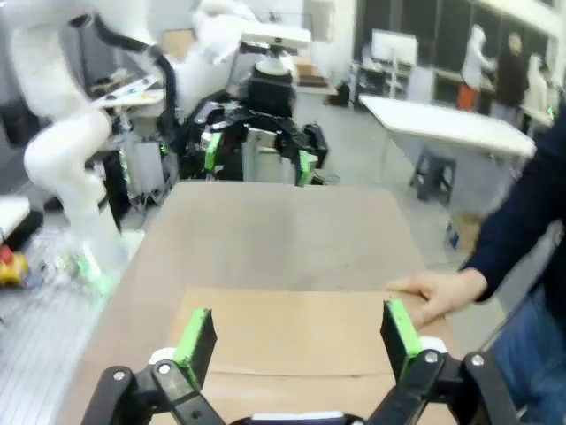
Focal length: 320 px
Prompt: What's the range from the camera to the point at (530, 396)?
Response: 461mm

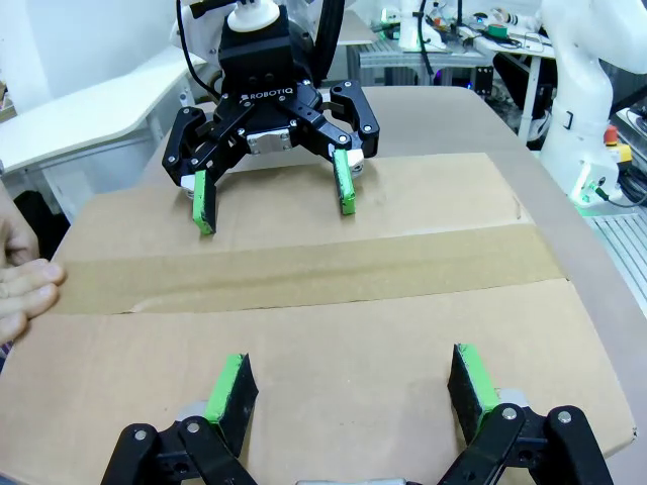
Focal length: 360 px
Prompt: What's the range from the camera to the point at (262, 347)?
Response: 157mm

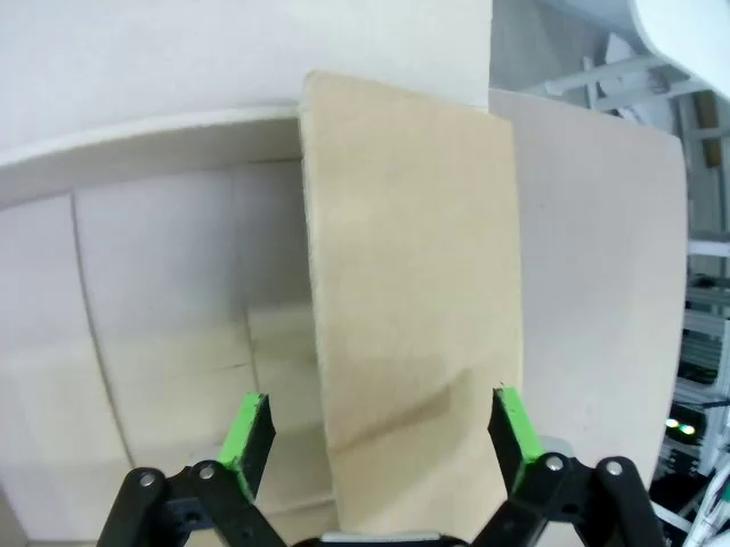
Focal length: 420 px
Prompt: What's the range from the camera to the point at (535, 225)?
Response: 285mm

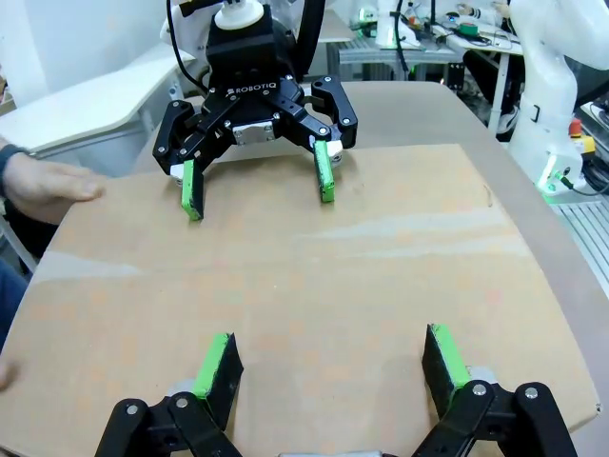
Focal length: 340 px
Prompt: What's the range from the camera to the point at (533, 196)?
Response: 391mm

